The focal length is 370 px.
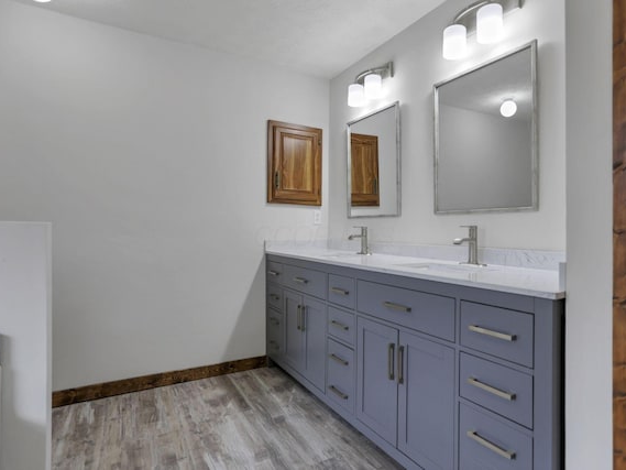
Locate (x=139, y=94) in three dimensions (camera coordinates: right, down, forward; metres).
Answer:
(-1.13, -0.92, 2.47)

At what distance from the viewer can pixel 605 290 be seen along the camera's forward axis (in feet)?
3.30

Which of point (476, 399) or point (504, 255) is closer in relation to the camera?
point (476, 399)

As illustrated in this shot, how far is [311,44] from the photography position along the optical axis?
8.47 ft

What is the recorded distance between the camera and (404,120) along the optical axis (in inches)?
95.4

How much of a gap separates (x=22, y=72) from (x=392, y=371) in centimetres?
257

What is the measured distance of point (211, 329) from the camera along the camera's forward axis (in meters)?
2.72

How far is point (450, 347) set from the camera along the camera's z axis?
4.47ft

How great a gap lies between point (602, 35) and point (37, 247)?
5.72ft

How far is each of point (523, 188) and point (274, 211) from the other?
1.77 m

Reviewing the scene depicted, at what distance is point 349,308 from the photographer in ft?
6.34

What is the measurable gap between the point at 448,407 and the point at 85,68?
270cm

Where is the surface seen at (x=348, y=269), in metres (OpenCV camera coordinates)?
(0.19, 0.18, 1.94)

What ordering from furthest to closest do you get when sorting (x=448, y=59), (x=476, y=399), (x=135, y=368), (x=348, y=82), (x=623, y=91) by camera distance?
(x=348, y=82)
(x=135, y=368)
(x=448, y=59)
(x=476, y=399)
(x=623, y=91)

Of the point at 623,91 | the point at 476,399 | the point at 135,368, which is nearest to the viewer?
the point at 623,91

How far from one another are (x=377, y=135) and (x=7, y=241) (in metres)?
2.17

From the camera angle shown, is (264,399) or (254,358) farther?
(254,358)

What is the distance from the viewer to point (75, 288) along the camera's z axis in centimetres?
232

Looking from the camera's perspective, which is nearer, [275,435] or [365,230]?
[275,435]

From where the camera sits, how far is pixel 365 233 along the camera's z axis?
2680mm

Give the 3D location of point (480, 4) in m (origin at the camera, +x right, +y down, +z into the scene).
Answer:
(0.82, -1.13, 1.81)

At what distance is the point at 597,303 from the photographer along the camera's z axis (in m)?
1.01

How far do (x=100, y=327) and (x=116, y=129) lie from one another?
1256mm
